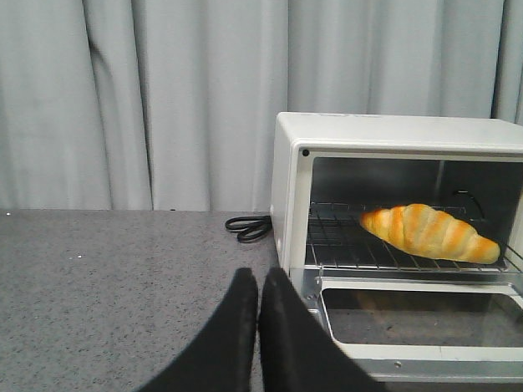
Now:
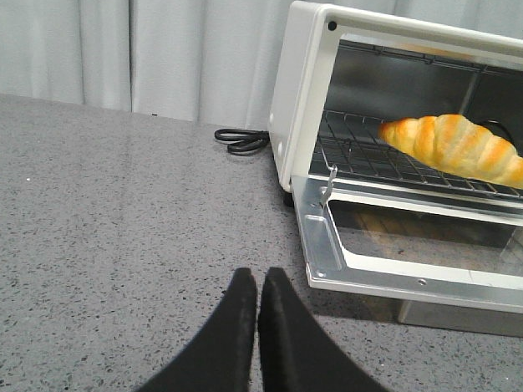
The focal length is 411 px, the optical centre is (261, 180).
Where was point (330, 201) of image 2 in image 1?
[323, 291]
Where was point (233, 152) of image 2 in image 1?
[242, 241]
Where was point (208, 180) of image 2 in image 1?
[222, 274]
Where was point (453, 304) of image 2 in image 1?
[423, 382]
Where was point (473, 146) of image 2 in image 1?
[435, 233]
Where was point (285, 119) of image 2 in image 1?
[280, 219]
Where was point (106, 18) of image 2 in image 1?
[126, 138]
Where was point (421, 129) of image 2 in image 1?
[392, 220]
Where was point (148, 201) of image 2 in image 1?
[174, 304]
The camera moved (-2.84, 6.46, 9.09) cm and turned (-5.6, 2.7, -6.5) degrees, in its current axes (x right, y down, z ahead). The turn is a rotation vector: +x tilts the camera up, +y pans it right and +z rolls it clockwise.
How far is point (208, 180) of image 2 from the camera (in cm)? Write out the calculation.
Same point in image 1: (222, 274)
Lens distortion: small
Without the rotation = (222, 274) rotated by (5.6, -2.7, 6.5) degrees = (195, 227)
Disparity in y = 227 - 180 = 47 px
Pixels from centre = 227 - 180 = 47 px
Depth = (focal length * move down - pixels from centre * move ahead) / disparity = (411 * 6.46 - 47 * 9.09) / 47 = (2655.06 - 427.23) / 47 = 2227.83 / 47 = 47.4 cm
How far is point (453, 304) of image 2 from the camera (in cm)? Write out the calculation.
Same point in image 1: (423, 382)
Lens distortion: small
Without the rotation = (423, 382) rotated by (5.6, -2.7, 6.5) degrees = (375, 346)
Disparity in x = 375 - 453 = -78 px
Pixels from centre = 375 - 261 = 114 px
Depth = (focal length * move right - pixels from centre * move ahead) / disparity = (411 * (-2.84) - 114 * 9.09) / (-78) = (-1167.24 - 1036.26) / (-78) = -2203.5 / (-78) = 28.2 cm
